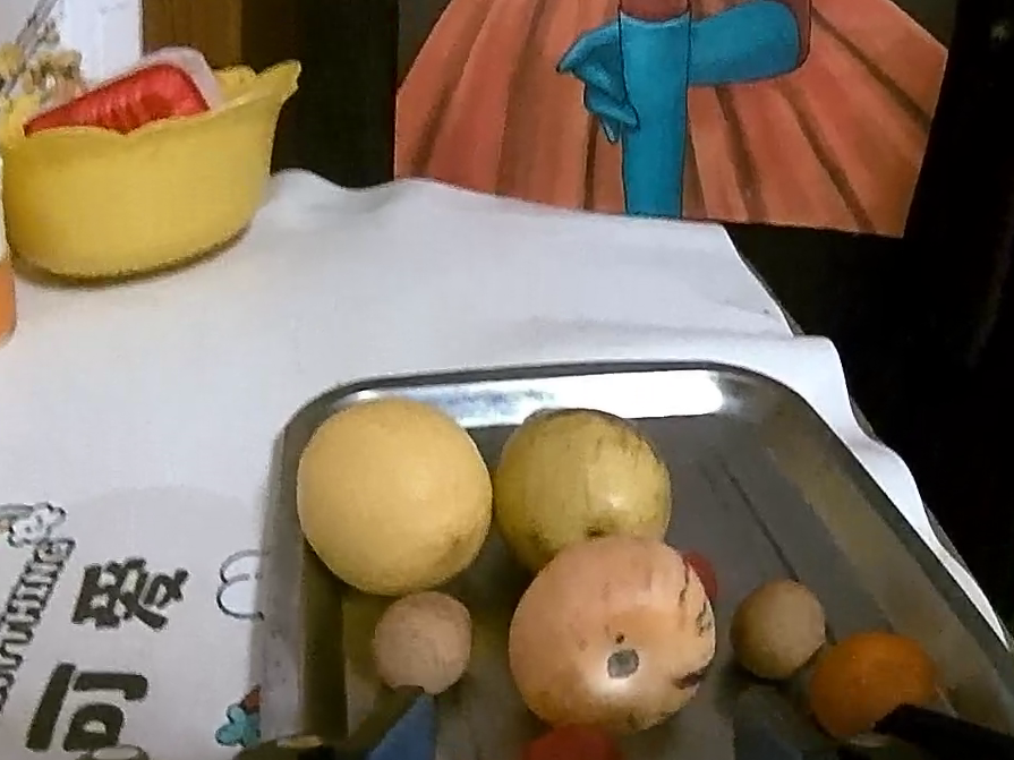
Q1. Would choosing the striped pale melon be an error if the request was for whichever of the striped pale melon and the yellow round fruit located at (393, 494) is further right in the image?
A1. No.

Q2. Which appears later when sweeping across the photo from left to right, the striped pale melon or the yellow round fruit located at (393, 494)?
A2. The striped pale melon.

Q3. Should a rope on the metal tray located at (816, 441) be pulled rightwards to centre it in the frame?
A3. No.

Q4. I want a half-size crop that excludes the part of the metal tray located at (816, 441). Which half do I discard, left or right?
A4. Right.

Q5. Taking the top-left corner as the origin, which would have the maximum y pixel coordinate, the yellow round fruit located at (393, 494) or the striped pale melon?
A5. The striped pale melon.

